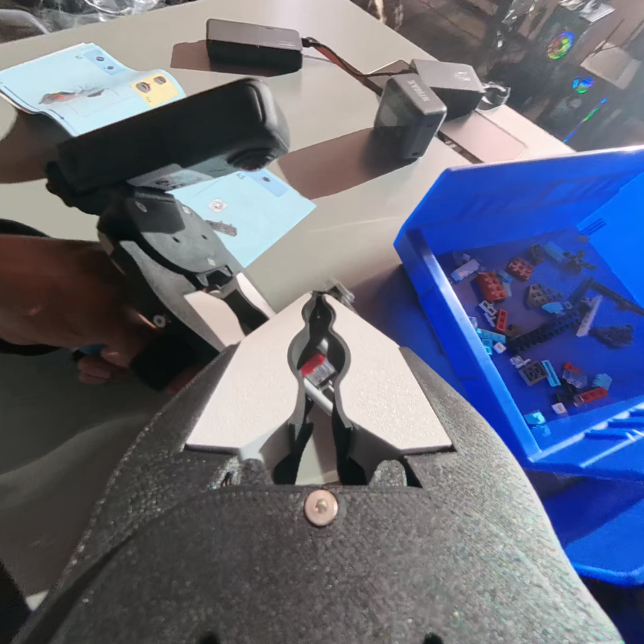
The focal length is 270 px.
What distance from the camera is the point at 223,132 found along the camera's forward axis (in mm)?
122

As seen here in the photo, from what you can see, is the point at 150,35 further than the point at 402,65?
No

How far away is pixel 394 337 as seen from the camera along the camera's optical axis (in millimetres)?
255

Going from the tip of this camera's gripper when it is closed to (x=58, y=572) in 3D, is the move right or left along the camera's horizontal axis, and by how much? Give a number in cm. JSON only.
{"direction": "left", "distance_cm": 15.7}

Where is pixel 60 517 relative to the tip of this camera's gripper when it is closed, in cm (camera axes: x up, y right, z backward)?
(-13.9, -16.4, -1.9)

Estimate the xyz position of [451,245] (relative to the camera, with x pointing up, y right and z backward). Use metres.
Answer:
(0.082, 0.138, -0.289)

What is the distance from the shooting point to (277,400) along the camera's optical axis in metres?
0.076

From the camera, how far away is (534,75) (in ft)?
6.195

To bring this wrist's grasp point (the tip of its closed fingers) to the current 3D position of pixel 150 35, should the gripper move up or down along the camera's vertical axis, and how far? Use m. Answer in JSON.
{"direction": "up", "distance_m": 0.378}

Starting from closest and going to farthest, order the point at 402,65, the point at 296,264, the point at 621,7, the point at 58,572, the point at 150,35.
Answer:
the point at 58,572, the point at 296,264, the point at 150,35, the point at 402,65, the point at 621,7

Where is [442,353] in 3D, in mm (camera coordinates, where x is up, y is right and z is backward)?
(-29, 114, -257)

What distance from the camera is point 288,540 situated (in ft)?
0.152

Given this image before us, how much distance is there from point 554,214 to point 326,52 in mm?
410

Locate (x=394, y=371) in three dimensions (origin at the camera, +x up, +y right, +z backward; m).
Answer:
(-0.016, 0.023, -0.087)

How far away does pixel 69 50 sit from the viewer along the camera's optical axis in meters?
0.334

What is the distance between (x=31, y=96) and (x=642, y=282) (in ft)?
2.336

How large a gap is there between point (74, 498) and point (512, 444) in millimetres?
293

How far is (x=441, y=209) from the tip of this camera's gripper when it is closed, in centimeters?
15.6

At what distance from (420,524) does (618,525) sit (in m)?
0.194

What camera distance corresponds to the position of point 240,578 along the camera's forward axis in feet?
0.138

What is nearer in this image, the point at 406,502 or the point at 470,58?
the point at 406,502

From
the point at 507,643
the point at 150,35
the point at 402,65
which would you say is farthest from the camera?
the point at 402,65

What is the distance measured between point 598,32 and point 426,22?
122.8cm

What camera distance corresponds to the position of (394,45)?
18.27 inches

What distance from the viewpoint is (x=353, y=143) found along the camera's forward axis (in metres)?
0.351

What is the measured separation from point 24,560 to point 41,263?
0.179 m

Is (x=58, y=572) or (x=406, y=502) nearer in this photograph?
(x=406, y=502)
